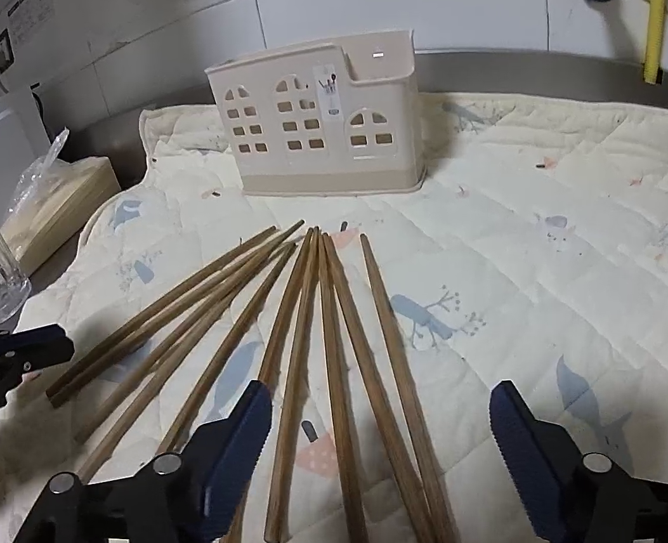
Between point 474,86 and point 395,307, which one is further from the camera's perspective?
point 474,86

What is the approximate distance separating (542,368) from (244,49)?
48.1 centimetres

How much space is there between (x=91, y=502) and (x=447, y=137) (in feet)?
1.38

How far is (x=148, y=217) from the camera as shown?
42.2cm

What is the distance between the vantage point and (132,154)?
0.56 metres

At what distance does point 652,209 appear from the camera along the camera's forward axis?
10.19 inches

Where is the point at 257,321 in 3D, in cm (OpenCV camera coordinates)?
(-5.0, 3.2, 25.0)

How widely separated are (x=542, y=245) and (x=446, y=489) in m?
0.19

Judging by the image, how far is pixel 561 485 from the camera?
60 mm

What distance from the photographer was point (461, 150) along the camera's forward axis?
38.3cm

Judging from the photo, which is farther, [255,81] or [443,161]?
[443,161]

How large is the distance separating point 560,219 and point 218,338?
0.27 m

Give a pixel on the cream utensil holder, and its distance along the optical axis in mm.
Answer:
(314, 136), 335 mm

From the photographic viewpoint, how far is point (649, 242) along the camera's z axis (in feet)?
0.75

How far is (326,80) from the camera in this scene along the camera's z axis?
29.5cm

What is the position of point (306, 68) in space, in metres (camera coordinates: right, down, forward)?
(-0.026, -0.168, 0.292)

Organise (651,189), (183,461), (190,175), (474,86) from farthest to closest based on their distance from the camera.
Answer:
(190,175) → (474,86) → (651,189) → (183,461)

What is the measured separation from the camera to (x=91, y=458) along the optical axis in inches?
7.20
